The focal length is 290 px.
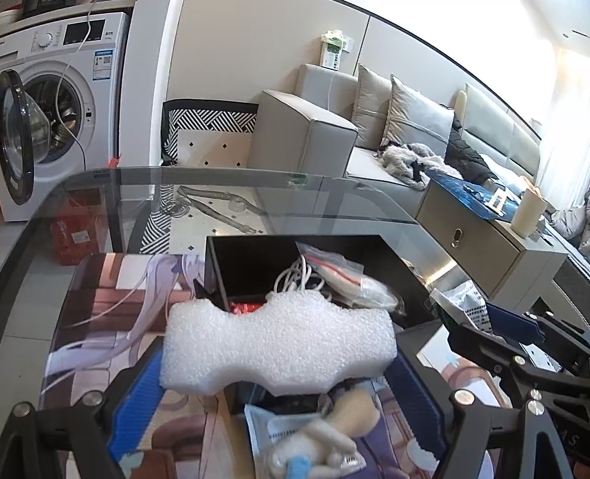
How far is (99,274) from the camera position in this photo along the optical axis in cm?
24.2

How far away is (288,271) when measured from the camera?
259 millimetres

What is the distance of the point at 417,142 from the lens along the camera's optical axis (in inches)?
51.76

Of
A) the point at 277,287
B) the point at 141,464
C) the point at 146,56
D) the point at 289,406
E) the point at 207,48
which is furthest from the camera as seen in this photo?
the point at 207,48

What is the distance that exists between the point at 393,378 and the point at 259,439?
11.2cm

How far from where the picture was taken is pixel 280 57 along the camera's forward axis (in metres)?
1.33

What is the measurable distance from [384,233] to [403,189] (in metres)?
0.72

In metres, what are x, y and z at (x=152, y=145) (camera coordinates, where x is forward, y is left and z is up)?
(1.016, 0.575, 0.396)

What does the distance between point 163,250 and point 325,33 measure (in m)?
1.58

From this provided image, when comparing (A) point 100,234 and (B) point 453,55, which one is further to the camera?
(B) point 453,55

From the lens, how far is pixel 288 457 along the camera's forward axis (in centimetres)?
13.1

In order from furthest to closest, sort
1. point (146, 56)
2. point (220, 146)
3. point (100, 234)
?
1. point (220, 146)
2. point (146, 56)
3. point (100, 234)

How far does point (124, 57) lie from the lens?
70.6 cm

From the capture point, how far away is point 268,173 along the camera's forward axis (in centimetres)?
56.7

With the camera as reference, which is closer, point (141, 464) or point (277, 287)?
point (141, 464)

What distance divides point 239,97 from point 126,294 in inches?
57.44

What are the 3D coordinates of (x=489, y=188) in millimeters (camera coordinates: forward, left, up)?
(1330, -1116, 311)

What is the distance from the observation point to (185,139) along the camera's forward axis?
144.1 centimetres

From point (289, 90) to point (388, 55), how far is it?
0.71 meters

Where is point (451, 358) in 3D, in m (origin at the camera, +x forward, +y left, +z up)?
(0.265, -0.179, -0.130)

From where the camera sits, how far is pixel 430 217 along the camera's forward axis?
0.89 m

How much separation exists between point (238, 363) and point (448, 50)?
7.715 ft

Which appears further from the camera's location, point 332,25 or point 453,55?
point 453,55
